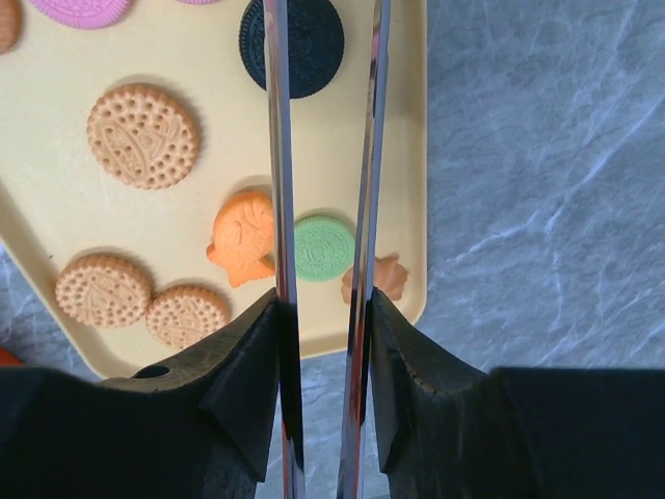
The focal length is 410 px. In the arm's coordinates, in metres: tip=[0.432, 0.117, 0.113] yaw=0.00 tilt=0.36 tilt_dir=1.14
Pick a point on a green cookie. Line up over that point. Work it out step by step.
Green cookie: pixel (324, 241)
Where the gripper would land: (306, 194)
Error right in the image ~ 0.009 m
Error up in the image ~ -0.028 m
Image right, in the arm's axes = (cos(yaw), sin(yaw)) = (cos(0.00), sin(0.00)) = (1.000, 0.000)
Image up, in the arm's axes = (-sin(yaw), cos(yaw)) = (0.000, 1.000)
Move = error right * image right + error up * image up = 0.009 * (1.000, 0.000) + (-0.028) * (0.000, 1.000) = (0.009, -0.028) m
New position = tip + move = (0.432, 0.117) + (0.009, -0.028) = (0.441, 0.089) m
Length of the move = sqrt(0.009**2 + (-0.028)**2) = 0.029 m
Already lined up (within 0.02 m)? 0.029 >= 0.02, so no
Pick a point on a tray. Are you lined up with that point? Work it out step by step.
Tray: pixel (65, 210)
Where the gripper would land: (306, 194)
Error right in the image ~ -0.126 m
Error up in the image ~ 0.001 m
Image right, in the arm's axes = (cos(yaw), sin(yaw)) = (cos(0.00), sin(0.00)) = (1.000, 0.000)
Image up, in the arm's axes = (-sin(yaw), cos(yaw)) = (0.000, 1.000)
Move = error right * image right + error up * image up = -0.126 * (1.000, 0.000) + 0.001 * (0.000, 1.000) = (-0.126, 0.001) m
New position = tip + move = (0.432, 0.117) + (-0.126, 0.001) = (0.306, 0.118) m
Length of the move = sqrt((-0.126)**2 + 0.001**2) = 0.126 m
Lined up (within 0.02 m)? 0.126 >= 0.02, so no
